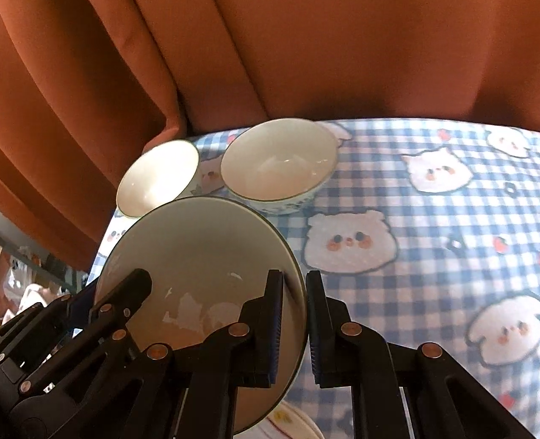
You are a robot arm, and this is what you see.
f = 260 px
how far away is point x=465, y=215 from the camera in this shot
(Unit: metres)
Approximately 0.247 metres.
What is the distance between the camera and point x=399, y=290? (Unit: metres)
Approximately 0.228 metres.
Point x=492, y=287 — depth? (Unit: metres)
Approximately 0.195 metres.
How far does the camera sit from point x=202, y=268? (Unit: metres)
Approximately 0.141 metres.
What's the distance from my viewpoint to point x=389, y=339? (Unit: metres)
Approximately 0.206 metres.
What's the distance between point x=465, y=215 and point x=478, y=94? (Unit: metres)
Approximately 0.216 metres.
Looking at this photo, what's the depth of point x=478, y=94? (Unit: metres)
Approximately 0.276 metres.
